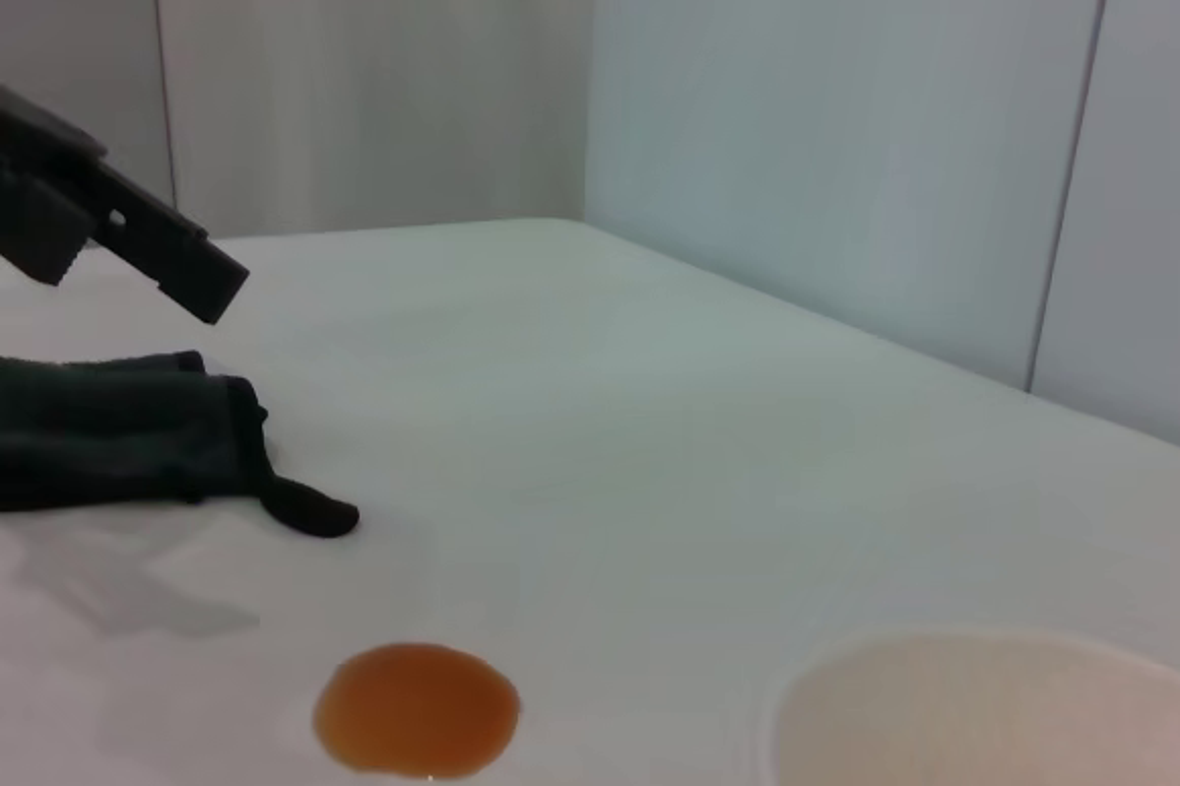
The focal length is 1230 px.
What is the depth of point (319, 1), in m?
1.381
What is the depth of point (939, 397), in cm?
53.6
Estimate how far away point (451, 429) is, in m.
0.462
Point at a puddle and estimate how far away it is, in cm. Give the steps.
Location: (415, 709)
Edges: (313, 711), (518, 711)
Span in pixels = 518 - 313 = 205 px
True span ≈ 4.7 cm
Depth = focal length × true span / span in pixels = 1230 × 4.7 / 205 = 28.2 cm
